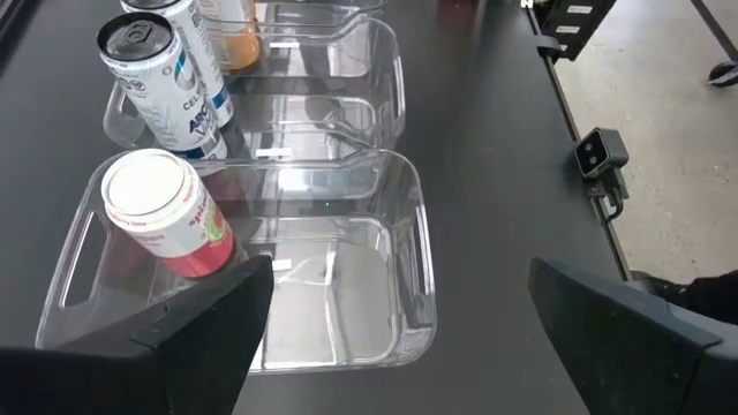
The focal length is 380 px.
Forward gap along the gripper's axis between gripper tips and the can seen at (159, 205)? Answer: Something like 13.9 centimetres.
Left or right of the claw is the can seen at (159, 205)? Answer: Looks like left.
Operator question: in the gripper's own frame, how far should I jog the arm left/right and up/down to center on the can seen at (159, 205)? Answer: It's 15.3 centimetres to the left and 2.6 centimetres down in the gripper's frame.
